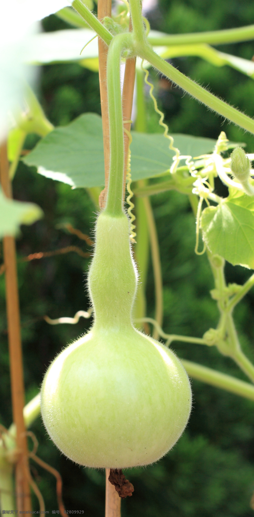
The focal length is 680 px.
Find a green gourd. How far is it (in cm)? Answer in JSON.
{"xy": [115, 373], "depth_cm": 33.8}
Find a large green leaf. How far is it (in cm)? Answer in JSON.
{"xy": [88, 158], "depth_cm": 53.6}
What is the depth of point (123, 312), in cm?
36.9
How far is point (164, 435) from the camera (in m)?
0.344
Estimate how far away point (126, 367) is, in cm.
34.1
